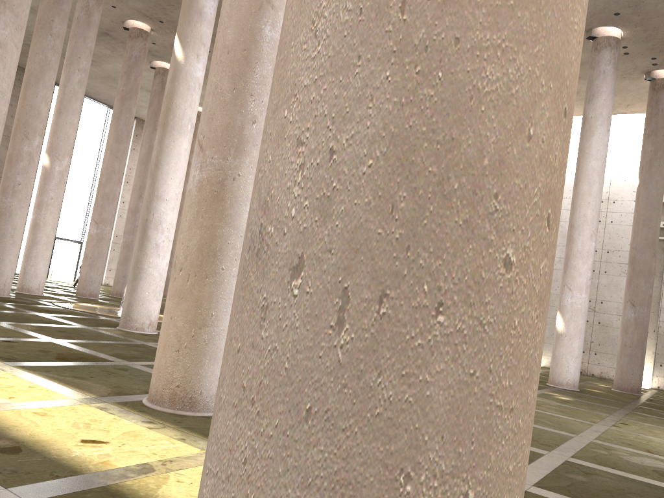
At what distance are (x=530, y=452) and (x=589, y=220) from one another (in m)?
11.3

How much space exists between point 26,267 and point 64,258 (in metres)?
27.9

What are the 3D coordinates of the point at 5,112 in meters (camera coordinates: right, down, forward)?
(-7.35, -3.07, 12.94)

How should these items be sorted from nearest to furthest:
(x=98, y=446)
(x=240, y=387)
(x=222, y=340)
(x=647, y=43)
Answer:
(x=240, y=387), (x=98, y=446), (x=222, y=340), (x=647, y=43)

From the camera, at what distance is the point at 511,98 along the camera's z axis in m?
1.20

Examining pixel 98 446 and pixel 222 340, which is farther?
pixel 222 340

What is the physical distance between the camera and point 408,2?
1.20m

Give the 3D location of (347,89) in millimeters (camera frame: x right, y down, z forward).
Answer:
(32, -338, 1216)

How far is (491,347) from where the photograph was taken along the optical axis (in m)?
1.17

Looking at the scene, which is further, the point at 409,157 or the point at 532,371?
the point at 532,371

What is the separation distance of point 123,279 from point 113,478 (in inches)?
874

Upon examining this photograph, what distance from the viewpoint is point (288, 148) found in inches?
50.8

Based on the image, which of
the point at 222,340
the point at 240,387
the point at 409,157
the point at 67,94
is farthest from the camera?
the point at 67,94

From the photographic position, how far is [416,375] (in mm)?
1122

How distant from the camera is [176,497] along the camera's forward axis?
3.62m

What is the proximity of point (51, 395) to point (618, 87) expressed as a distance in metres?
21.1

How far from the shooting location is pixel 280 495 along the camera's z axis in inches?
45.0

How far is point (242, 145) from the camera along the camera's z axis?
6107 millimetres

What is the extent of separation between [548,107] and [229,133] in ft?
16.9

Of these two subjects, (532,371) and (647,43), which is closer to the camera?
(532,371)

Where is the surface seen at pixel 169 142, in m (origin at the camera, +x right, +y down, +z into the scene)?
(-3.62, -2.37, 12.83)

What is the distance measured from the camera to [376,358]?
112cm

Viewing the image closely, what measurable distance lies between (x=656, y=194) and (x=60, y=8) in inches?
748
